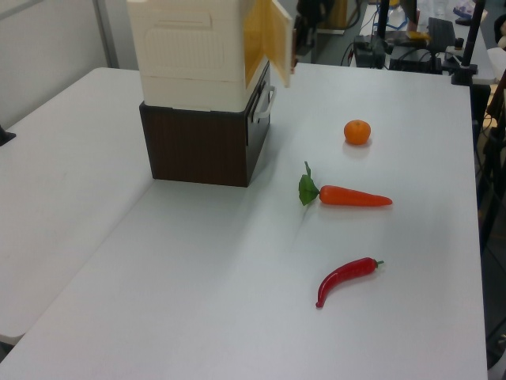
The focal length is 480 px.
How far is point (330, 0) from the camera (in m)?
1.017
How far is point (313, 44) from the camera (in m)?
1.048
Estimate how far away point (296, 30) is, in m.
1.097
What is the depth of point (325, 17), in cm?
103.6
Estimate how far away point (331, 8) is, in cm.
103.0
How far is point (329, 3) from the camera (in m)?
1.016
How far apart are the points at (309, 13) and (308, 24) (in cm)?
2.6
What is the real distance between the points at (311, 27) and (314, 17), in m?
0.022
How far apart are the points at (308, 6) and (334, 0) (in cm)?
6.2
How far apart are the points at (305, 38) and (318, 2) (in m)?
0.087
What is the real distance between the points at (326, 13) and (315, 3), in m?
0.035
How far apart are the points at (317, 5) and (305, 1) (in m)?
0.028
